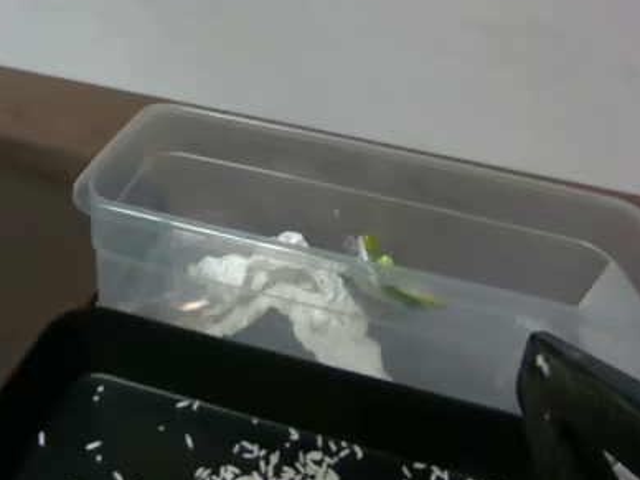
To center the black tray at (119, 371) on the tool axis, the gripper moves 6.7 cm to the left and 13.4 cm down.
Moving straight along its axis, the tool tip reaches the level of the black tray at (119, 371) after 14.3 cm.
